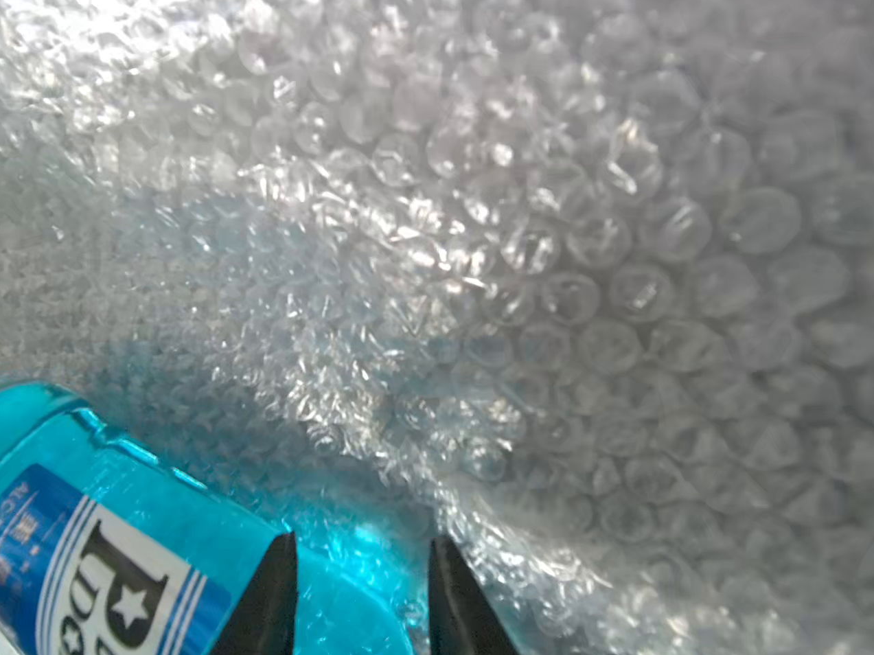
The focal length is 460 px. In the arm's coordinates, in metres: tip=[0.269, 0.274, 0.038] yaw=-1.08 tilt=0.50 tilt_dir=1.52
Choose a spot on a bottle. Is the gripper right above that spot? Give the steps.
Bottle: pixel (89, 542)
Where the gripper would land: (418, 490)
Gap right in the picture ≈ -0.063 m
Gap up in the picture ≈ -0.005 m
Picture right, in the arm's axes = (cos(yaw), sin(yaw)) = (cos(-1.08), sin(-1.08)) = (0.471, -0.882)
Picture up, in the arm's axes = (-sin(yaw), cos(yaw)) = (0.882, 0.471)
Move = gap right × picture right + gap up × picture up = -0.063 × (0.471, -0.882) + (-0.005) × (0.882, 0.471) = (-0.034, 0.053) m
Goal = tip + move = (0.269, 0.274) + (-0.034, 0.053) = (0.235, 0.327) m
Distance to move = √((-0.034)² + 0.053²) = 0.063 m
Lined up (within 0.02 m)? 0.063 ≥ 0.02, so no
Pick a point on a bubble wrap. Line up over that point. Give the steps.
Bubble wrap: pixel (520, 211)
Where the gripper would land: (418, 490)
Gap right in the picture ≈ 0.021 m
Gap up in the picture ≈ 0.065 m
Picture right, in the arm's axes = (cos(yaw), sin(yaw)) = (cos(-1.08), sin(-1.08)) = (0.471, -0.882)
Picture up, in the arm's axes = (-sin(yaw), cos(yaw)) = (0.882, 0.471)
Move = gap right × picture right + gap up × picture up = 0.021 × (0.471, -0.882) + 0.065 × (0.882, 0.471) = (0.067, 0.012) m
Goal = tip + move = (0.269, 0.274) + (0.067, 0.012) = (0.336, 0.286) m
Distance to move = √(0.067² + 0.012²) = 0.068 m
Lined up before moving (within 0.02 m)? 0.068 ≥ 0.02, so no
